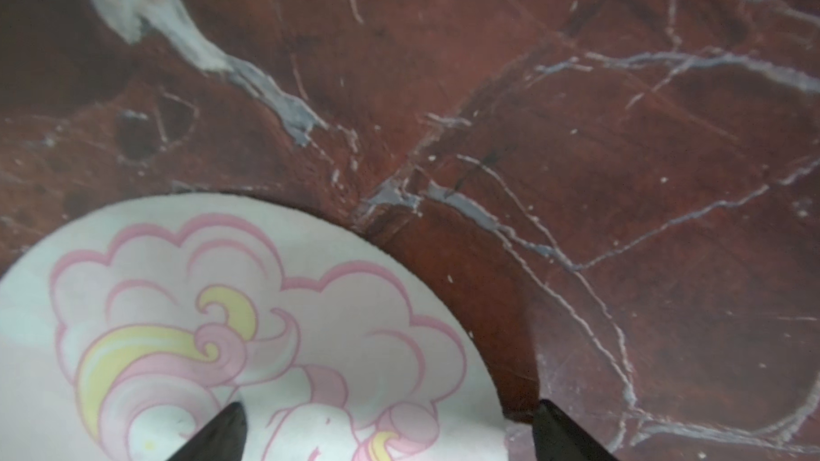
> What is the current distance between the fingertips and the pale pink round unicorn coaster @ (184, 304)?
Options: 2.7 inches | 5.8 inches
2.7 inches
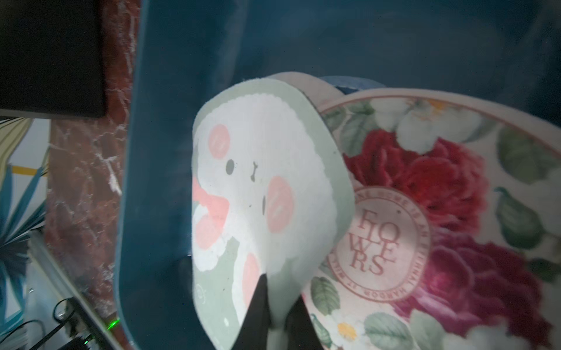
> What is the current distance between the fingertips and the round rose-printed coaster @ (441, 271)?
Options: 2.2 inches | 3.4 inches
3.4 inches
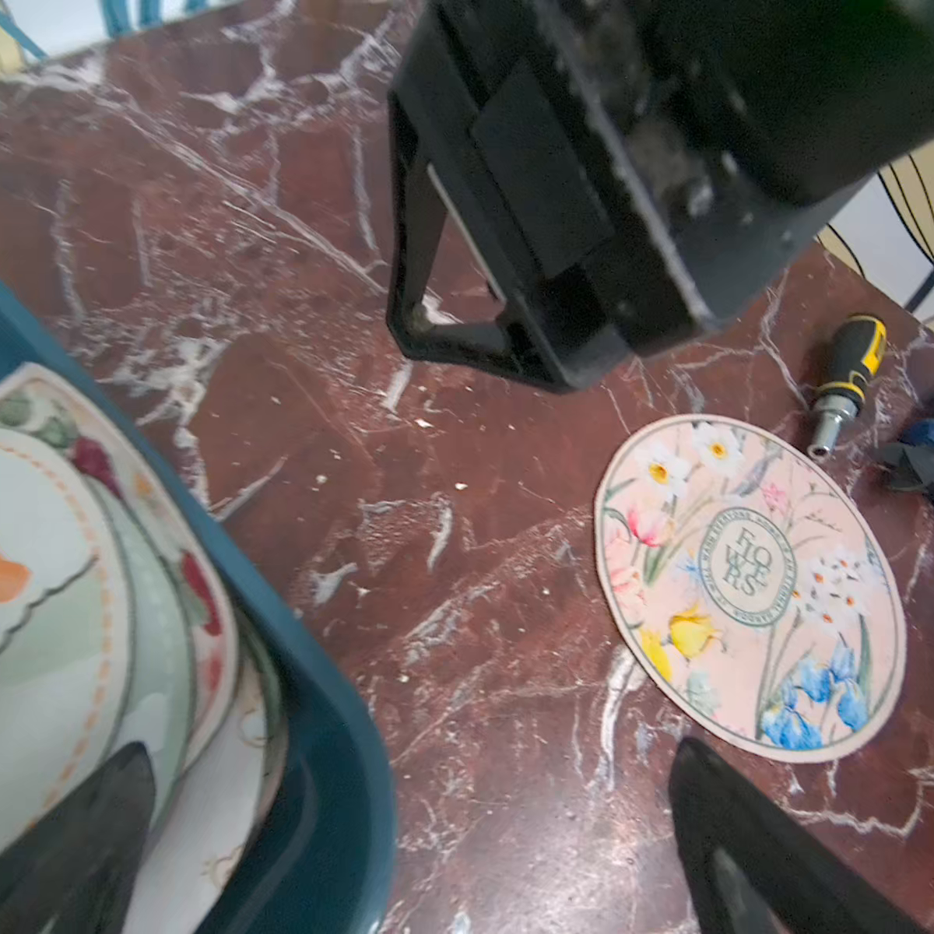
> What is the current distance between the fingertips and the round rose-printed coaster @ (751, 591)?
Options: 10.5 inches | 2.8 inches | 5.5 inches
10.5 inches
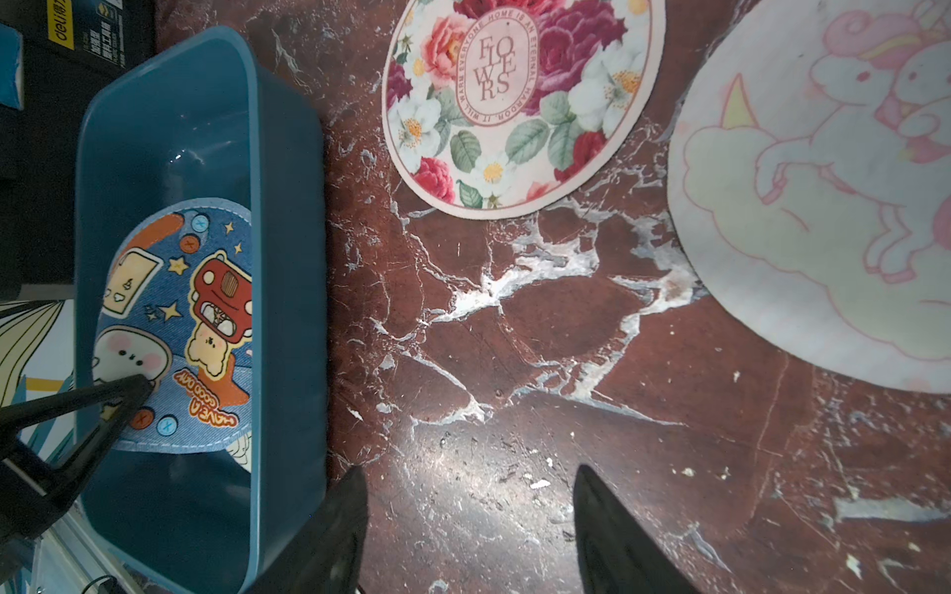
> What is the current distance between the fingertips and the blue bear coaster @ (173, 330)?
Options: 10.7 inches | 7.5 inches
10.7 inches
